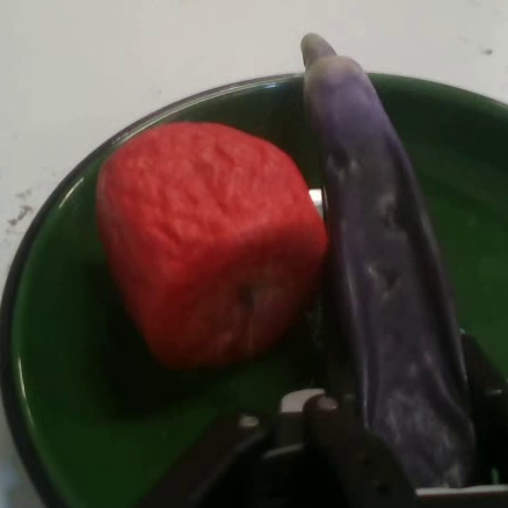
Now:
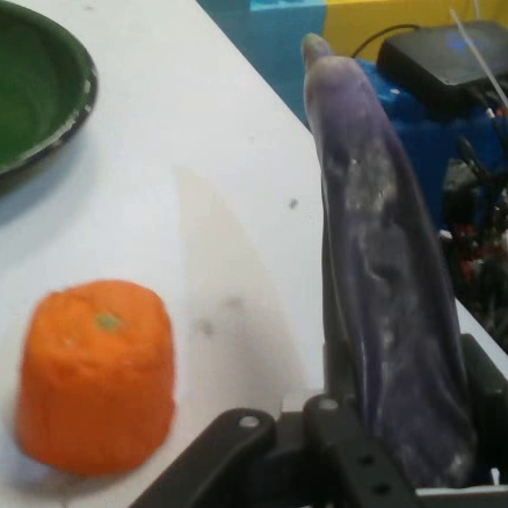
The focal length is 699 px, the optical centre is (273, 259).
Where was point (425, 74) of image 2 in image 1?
out of view
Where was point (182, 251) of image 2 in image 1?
out of view
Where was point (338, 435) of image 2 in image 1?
on the gripper
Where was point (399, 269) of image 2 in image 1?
moved
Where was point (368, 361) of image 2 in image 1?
moved
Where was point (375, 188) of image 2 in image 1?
moved
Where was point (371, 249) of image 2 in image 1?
moved
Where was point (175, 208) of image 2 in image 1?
out of view
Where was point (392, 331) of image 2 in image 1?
moved
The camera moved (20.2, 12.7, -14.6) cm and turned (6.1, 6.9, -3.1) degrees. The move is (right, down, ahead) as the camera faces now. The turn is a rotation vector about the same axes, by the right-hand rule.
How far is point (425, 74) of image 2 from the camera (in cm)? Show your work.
In image 1: out of view, so can't triangulate
Estimated depth ~ 93.3 cm
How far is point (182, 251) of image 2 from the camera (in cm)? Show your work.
In image 1: out of view, so can't triangulate
Estimated depth ~ 34.8 cm
